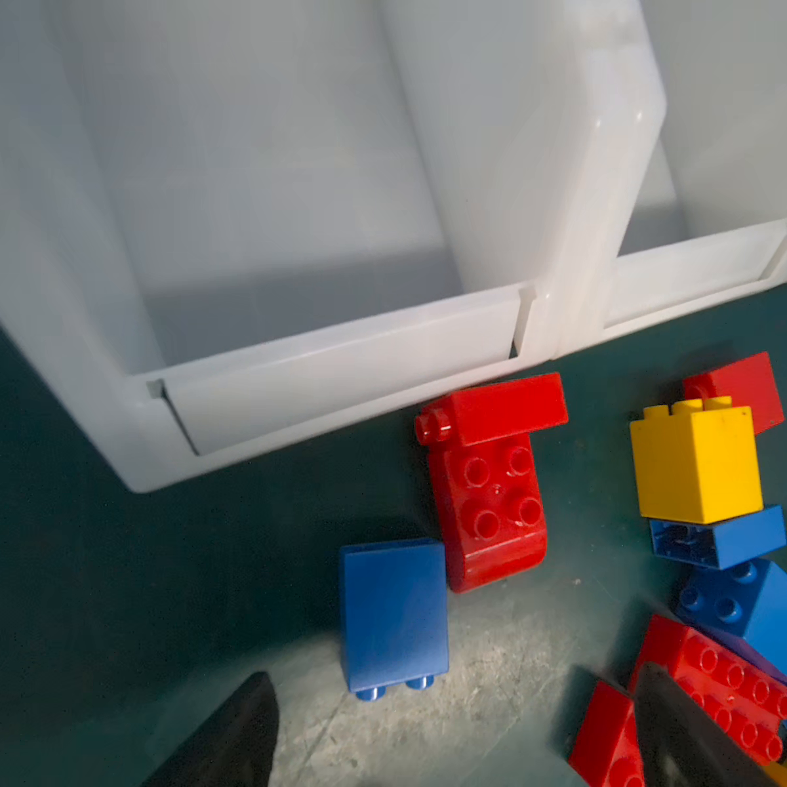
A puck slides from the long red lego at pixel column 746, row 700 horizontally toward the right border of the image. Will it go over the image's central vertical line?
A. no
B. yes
A
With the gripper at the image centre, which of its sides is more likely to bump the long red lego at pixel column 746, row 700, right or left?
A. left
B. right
B
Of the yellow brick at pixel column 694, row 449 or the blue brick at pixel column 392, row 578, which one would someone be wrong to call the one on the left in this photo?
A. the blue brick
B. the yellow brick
B
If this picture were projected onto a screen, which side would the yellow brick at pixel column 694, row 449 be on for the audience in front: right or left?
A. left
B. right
B
